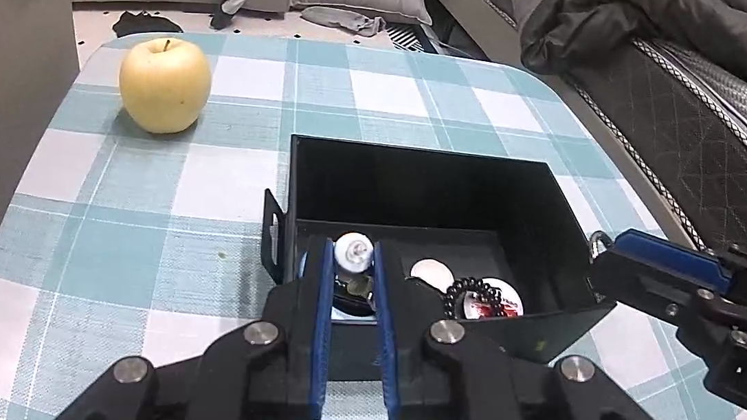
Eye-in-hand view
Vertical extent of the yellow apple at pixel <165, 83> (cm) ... 7.0
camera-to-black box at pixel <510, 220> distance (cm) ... 29.4
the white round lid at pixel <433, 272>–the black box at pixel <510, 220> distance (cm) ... 7.5
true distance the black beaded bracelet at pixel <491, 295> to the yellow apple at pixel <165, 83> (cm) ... 26.3
